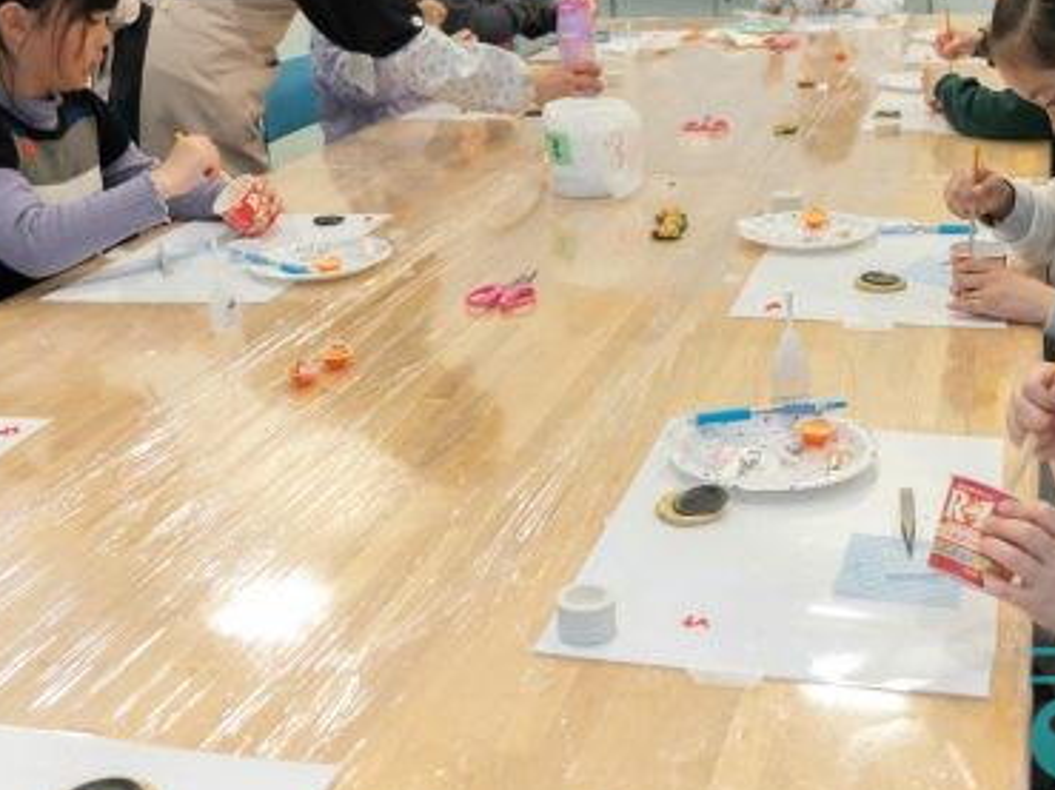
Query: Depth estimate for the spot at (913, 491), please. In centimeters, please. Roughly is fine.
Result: 176 cm
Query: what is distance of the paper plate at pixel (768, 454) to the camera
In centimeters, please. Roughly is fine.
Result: 183 cm
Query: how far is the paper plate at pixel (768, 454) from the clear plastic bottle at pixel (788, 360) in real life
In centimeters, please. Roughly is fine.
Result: 14 cm
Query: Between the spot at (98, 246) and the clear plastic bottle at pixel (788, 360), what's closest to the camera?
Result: the clear plastic bottle at pixel (788, 360)
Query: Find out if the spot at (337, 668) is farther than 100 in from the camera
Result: nope
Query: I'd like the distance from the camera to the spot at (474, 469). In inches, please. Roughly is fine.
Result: 73 in
